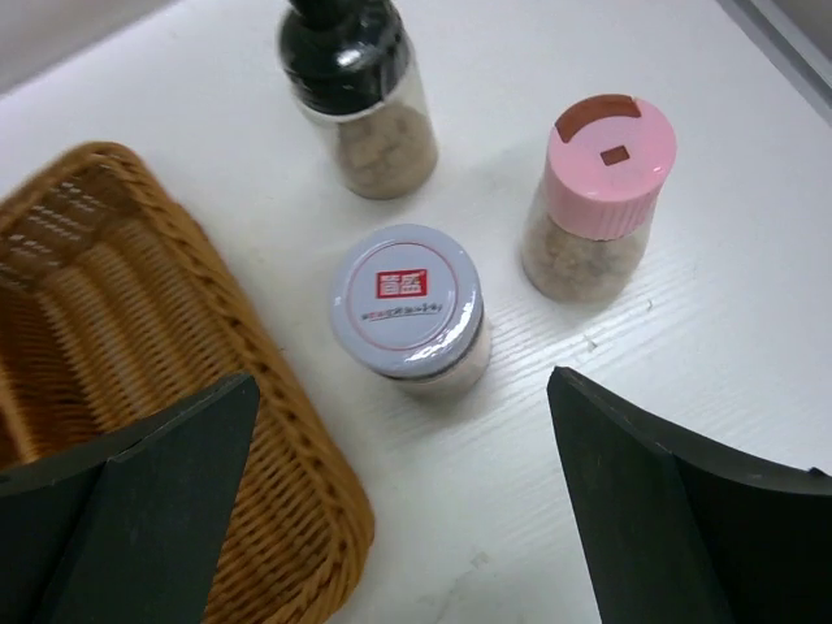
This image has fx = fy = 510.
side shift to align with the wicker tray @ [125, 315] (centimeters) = left 18.0
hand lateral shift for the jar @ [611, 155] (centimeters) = right 7.9
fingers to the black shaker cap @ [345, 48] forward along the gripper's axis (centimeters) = 15.0
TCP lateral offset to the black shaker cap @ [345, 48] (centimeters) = left 2.6
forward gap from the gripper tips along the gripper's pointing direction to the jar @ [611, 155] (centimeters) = 8.8
